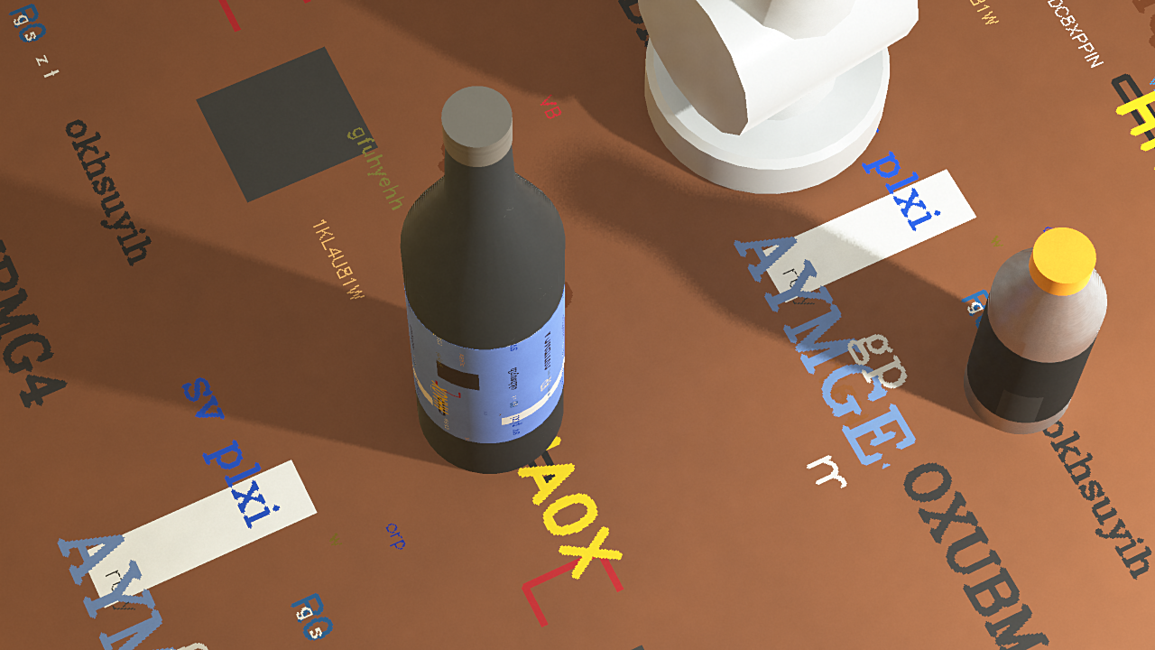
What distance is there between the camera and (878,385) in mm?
1461

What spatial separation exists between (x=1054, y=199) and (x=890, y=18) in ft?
0.500

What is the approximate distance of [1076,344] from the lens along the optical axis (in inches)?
53.46

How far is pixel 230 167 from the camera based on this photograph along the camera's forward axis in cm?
151.4

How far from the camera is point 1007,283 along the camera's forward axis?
1360mm

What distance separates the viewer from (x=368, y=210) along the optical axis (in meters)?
1.504

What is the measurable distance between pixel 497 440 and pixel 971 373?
0.248m

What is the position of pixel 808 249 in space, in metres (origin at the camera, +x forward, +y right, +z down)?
(1.496, 0.123, -0.040)

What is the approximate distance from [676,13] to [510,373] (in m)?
0.223

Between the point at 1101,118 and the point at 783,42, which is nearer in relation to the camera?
the point at 783,42

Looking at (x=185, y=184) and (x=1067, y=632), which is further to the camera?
(x=185, y=184)

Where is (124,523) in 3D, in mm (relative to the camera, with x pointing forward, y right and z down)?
(1424, -231, 101)

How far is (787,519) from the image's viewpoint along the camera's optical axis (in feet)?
4.686

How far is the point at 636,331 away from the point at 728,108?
0.129 m

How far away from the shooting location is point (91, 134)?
152.2 centimetres

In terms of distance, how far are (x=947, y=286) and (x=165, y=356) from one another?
1.359 ft

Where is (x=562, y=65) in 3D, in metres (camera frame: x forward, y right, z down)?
(1.544, -0.008, -0.143)

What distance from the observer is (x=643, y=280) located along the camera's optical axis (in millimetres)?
1487

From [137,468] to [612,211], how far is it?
0.287 m

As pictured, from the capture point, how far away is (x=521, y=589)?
55.54 inches

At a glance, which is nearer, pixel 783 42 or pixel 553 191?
pixel 783 42
